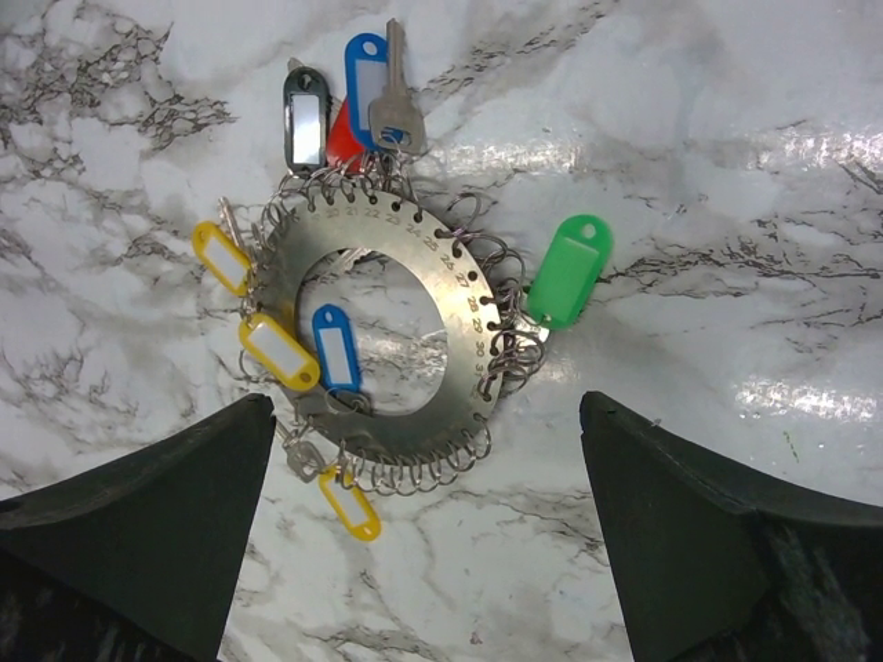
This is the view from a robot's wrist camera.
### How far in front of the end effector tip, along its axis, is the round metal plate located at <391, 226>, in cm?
10.7 cm

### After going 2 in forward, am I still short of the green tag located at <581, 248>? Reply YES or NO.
YES

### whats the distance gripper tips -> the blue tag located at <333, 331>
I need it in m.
0.137 m

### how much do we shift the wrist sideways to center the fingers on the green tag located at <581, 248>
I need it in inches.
2.4 in right

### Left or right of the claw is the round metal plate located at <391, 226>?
Left

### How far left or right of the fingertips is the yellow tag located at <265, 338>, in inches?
3.3 in left

